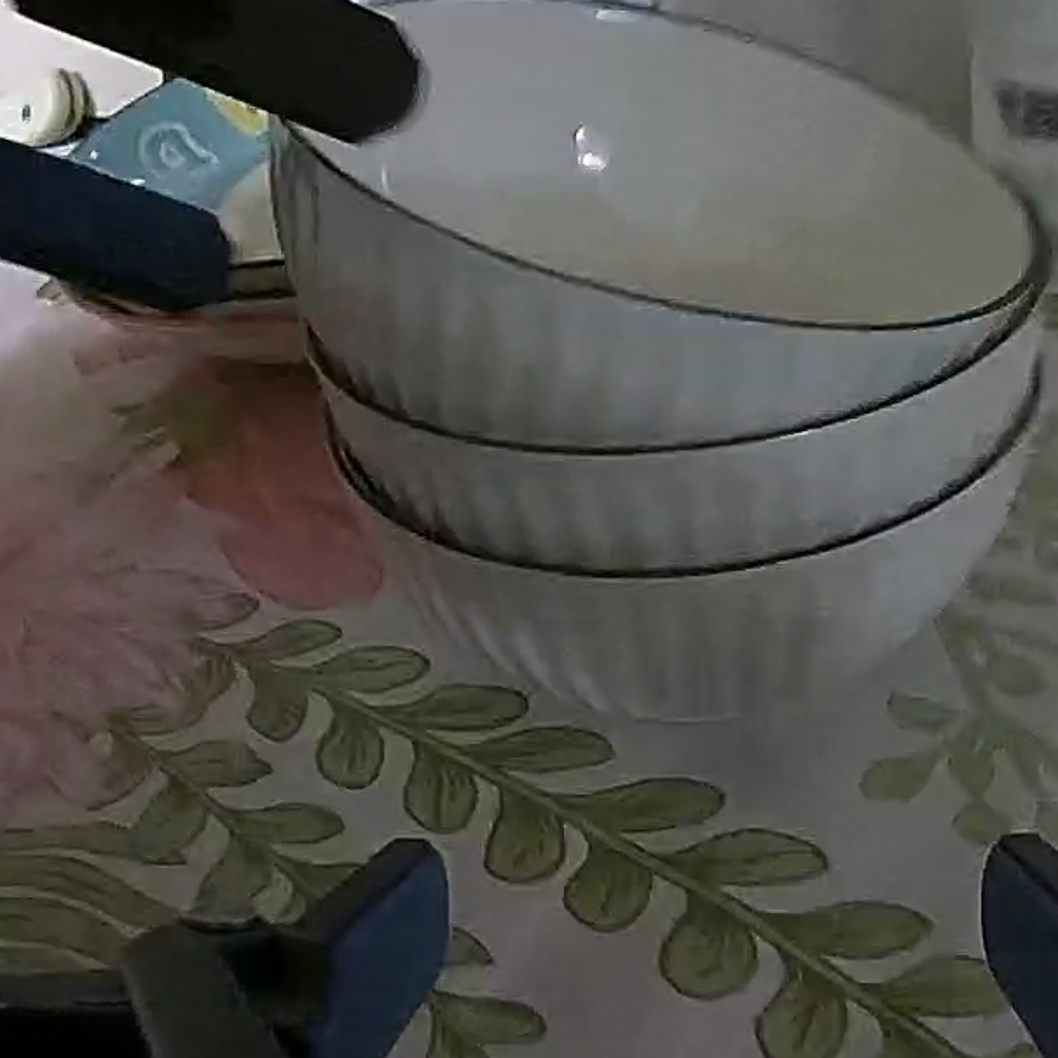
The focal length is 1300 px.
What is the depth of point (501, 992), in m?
0.188
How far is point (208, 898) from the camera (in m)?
0.202
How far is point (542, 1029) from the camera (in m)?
0.183
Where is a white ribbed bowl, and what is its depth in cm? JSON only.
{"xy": [784, 491], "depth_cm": 17.0}
